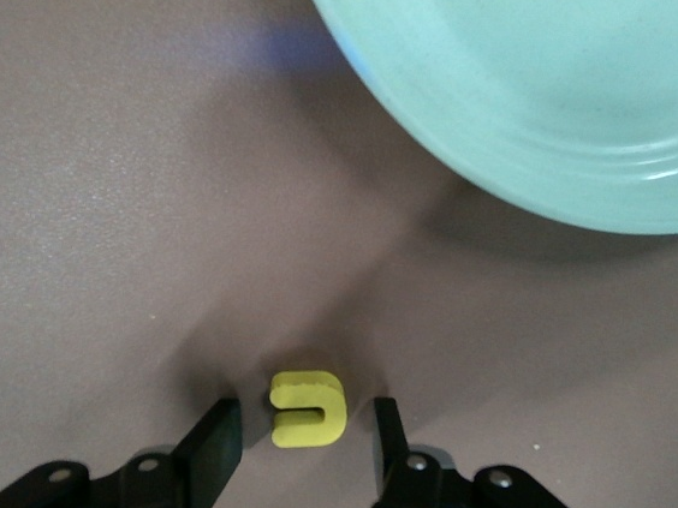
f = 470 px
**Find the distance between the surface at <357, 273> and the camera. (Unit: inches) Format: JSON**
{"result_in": 5.6}

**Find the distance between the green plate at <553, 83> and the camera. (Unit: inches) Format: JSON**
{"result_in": 5.0}

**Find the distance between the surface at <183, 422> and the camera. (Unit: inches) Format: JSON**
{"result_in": 5.9}

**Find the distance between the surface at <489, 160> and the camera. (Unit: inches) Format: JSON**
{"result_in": 4.5}

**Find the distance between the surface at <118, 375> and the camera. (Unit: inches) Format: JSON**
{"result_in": 5.7}

